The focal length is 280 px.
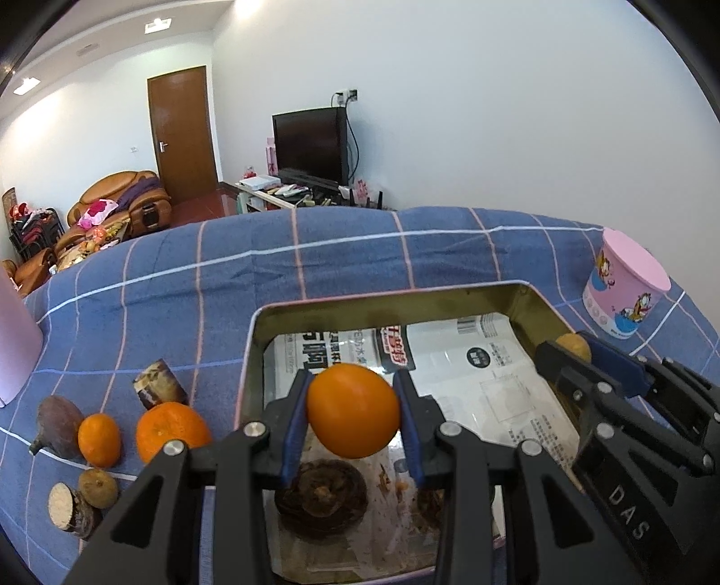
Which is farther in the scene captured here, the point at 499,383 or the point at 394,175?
the point at 394,175

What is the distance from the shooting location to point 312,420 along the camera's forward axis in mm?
97

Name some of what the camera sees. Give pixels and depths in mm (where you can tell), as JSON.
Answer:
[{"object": "paper-lined metal tin", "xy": [387, 295], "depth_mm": 175}, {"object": "dark brown fruit", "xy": [321, 497], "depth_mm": 95}, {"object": "purple fruit", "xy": [56, 423]}, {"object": "small brown fruit", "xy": [98, 487]}, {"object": "blue checked cloth", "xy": [180, 288], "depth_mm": 207}]

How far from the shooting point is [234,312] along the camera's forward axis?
0.208 m

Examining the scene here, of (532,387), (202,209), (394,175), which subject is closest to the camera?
(532,387)

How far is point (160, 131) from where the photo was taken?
2.501 meters

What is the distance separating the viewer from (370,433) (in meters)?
0.091

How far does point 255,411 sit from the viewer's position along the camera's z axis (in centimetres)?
13.3

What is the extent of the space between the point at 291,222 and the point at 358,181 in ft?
4.234

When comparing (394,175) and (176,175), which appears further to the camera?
(176,175)

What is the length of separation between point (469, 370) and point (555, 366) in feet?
0.257

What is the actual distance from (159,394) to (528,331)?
0.270 meters

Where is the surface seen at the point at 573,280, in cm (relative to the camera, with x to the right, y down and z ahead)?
(26.4, -3.3, 24.8)

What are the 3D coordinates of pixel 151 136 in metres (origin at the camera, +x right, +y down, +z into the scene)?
(-2.733, -2.339, 2.446)

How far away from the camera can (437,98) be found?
0.873 meters

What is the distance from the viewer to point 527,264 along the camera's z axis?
9.43 inches

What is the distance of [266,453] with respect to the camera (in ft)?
0.229

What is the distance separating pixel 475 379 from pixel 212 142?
440.1cm
